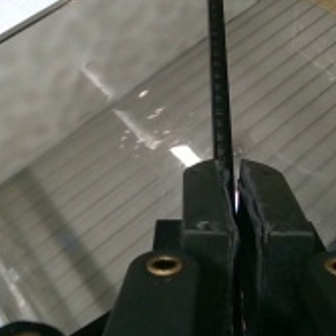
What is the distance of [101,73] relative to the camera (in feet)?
0.782

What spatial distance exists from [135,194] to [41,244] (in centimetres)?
5.4

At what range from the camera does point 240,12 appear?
0.277 m

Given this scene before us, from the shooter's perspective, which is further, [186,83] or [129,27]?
[186,83]

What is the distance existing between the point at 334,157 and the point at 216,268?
167mm

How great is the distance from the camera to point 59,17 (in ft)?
0.658

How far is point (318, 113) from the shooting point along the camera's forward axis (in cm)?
23.5

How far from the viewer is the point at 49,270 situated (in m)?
0.216

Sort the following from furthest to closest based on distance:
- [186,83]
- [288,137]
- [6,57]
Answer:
1. [186,83]
2. [288,137]
3. [6,57]

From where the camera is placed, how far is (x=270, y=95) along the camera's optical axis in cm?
24.4

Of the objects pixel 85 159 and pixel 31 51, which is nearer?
pixel 31 51

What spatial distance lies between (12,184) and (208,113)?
114 millimetres

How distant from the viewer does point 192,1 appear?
0.246 metres

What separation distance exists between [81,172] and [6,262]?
0.193 feet

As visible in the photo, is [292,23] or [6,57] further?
[292,23]

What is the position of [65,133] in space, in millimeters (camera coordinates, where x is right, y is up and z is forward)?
(-58, 19, 250)

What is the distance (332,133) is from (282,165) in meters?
0.033

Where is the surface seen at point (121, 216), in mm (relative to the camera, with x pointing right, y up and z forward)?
(-23, -24, 223)

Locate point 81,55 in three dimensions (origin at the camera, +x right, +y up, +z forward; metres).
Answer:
(-0.043, 0.057, 0.223)

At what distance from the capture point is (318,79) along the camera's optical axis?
0.245 m

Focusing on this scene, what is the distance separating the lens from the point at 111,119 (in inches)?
9.92

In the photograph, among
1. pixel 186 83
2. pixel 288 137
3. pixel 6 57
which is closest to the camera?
pixel 6 57

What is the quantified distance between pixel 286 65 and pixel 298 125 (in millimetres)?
42
